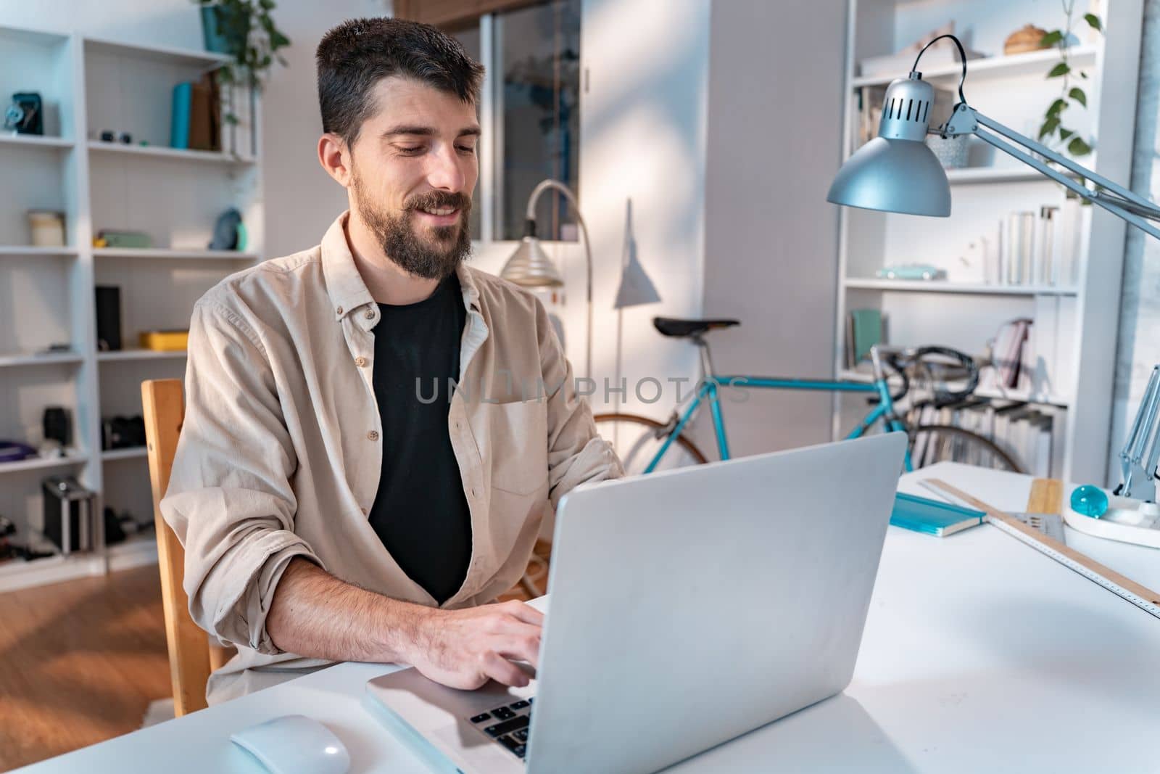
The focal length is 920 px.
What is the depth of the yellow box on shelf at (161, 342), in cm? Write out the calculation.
Edge pixels: (140, 341), (188, 340)
Real span ≈ 19.5 cm
Span in pixels = √((188 − 140)² + (341 − 340)²) = 48 px
Depth = focal length × real span ÷ span in pixels = 920 × 19.5 ÷ 48 = 373.8 cm
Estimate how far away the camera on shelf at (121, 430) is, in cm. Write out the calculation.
Edge pixels: (101, 432), (145, 432)
Real span ≈ 17.6 cm
Span in pixels = 145 − 101 = 44 px
Depth = focal length × real span ÷ span in pixels = 920 × 17.6 ÷ 44 = 368.0 cm
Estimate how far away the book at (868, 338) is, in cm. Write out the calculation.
Edge pixels: (855, 309), (858, 364)
Real span ≈ 22.0 cm
Span in pixels = √((858 − 855)² + (364 − 309)²) = 55 px
Depth = focal length × real span ÷ span in pixels = 920 × 22.0 ÷ 55 = 368.0 cm
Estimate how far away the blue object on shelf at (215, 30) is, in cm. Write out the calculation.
Edge pixels: (210, 5), (218, 54)
Real span ≈ 20.2 cm
Span in pixels = √((218 − 210)² + (54 − 5)²) = 50 px
Depth = focal length × real span ÷ span in pixels = 920 × 20.2 ÷ 50 = 371.7 cm
